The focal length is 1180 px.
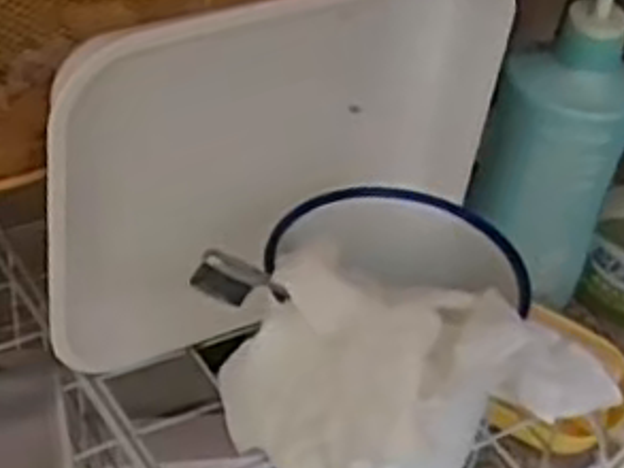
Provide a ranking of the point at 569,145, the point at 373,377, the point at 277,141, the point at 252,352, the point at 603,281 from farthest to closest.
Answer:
the point at 603,281, the point at 569,145, the point at 277,141, the point at 252,352, the point at 373,377

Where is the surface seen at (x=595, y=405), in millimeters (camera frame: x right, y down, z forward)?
(135, 82, 571)

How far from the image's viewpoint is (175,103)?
1.653 feet

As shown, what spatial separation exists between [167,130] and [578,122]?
0.943 feet

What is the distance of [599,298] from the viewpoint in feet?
2.607

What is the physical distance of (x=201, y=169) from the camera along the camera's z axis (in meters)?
0.548

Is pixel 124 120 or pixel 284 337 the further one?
pixel 124 120

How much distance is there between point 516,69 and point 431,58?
0.127 metres

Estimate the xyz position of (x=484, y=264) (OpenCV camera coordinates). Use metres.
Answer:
(0.074, 0.014, 0.518)

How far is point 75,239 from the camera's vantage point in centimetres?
48.7

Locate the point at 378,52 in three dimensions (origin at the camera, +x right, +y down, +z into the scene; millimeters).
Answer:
(31, -86, 568)

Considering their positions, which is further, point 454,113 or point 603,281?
point 603,281

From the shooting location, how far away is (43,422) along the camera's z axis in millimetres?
512

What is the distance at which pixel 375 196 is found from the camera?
509mm

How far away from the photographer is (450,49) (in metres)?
0.573

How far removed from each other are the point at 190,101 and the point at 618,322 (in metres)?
0.401

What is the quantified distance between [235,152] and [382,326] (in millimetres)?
168

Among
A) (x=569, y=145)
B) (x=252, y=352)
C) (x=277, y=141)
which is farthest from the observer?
(x=569, y=145)

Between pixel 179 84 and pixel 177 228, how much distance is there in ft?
0.277

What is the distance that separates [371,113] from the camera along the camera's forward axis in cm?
59.3

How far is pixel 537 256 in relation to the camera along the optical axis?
753 mm
